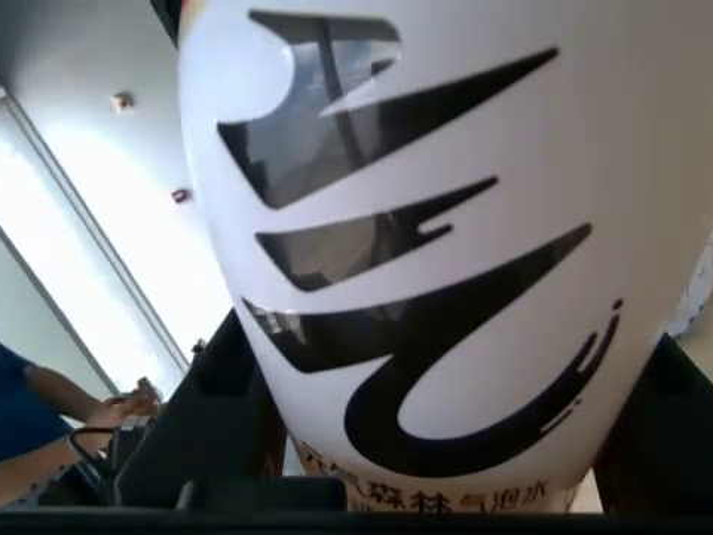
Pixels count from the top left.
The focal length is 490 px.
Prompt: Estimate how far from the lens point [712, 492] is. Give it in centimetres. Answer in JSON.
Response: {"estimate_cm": 6.0}

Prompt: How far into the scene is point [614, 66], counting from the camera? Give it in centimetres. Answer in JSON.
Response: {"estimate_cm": 4.6}

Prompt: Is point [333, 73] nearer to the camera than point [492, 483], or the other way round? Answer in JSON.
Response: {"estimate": "point [333, 73]"}

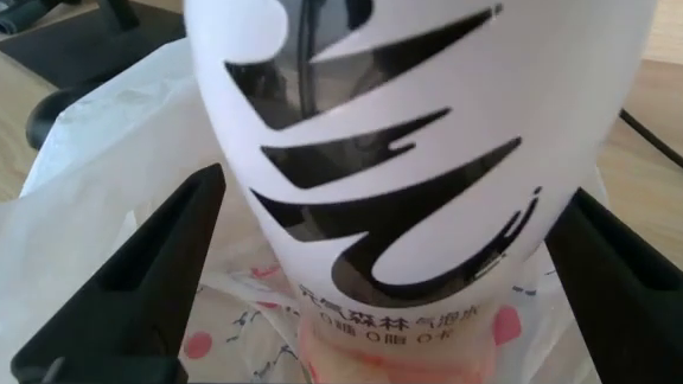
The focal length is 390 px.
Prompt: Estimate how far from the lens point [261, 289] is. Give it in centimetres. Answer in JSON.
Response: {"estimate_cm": 19.4}

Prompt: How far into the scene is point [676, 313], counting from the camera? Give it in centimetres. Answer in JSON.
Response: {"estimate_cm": 6.8}

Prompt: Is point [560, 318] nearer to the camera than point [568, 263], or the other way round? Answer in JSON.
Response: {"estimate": "point [568, 263]"}

